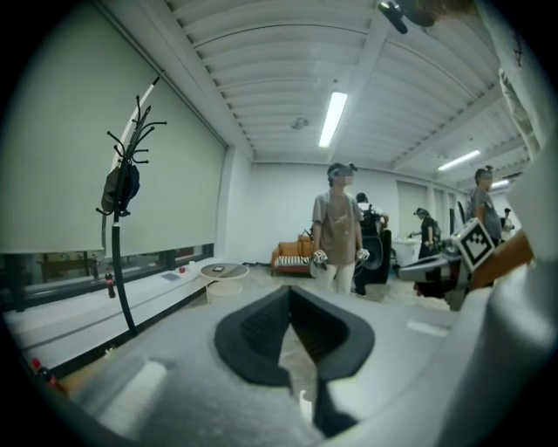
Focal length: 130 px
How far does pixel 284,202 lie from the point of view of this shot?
3227 mm
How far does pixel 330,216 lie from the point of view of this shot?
1143 mm
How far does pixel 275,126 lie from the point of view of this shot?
2197 mm
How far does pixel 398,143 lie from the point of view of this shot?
2103 mm
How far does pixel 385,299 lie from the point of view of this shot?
1563 mm
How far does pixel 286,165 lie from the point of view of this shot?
3291 mm
